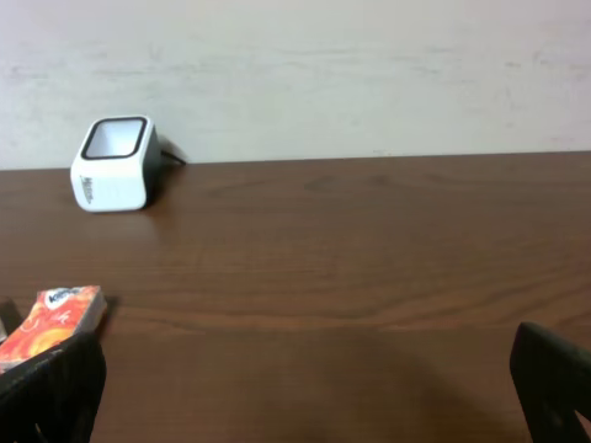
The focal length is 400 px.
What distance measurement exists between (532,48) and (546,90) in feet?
0.213

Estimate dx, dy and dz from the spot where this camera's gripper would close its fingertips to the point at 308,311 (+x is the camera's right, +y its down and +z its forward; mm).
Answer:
(10, 42, 241)

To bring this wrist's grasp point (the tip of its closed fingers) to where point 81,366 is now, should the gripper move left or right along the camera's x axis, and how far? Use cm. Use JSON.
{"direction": "left", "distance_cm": 4.6}

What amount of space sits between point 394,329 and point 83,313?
0.790 ft

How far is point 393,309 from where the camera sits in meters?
0.334

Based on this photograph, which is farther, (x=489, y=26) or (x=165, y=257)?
(x=489, y=26)

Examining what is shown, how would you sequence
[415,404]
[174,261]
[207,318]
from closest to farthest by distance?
[415,404] < [207,318] < [174,261]

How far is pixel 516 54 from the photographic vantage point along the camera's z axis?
52.9 cm

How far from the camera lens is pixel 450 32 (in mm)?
518

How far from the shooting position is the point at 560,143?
0.592 m

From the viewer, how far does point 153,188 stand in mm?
528

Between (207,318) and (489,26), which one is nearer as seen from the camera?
(207,318)

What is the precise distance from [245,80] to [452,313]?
0.409m

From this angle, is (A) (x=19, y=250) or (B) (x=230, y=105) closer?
(A) (x=19, y=250)

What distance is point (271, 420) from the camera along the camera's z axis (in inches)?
10.07

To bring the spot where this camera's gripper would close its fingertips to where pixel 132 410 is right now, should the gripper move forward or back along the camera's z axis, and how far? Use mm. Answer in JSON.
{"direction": "forward", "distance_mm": 172}

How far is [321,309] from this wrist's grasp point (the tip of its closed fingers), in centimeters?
24.8

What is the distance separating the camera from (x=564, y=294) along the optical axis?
33.7 centimetres

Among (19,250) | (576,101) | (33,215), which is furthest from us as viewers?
(576,101)

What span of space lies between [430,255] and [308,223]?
0.452 feet

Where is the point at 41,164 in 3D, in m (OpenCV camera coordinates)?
(-0.403, -0.091, 0.634)

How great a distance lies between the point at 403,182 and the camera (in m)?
0.528

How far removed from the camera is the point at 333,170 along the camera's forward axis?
1.883ft

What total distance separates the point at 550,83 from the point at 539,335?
594 millimetres

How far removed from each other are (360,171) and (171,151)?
0.289 m

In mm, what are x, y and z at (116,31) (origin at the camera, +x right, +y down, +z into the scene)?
(-238, -253, 528)

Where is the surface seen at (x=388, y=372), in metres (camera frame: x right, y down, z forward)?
(0.066, 0.107, 0.282)
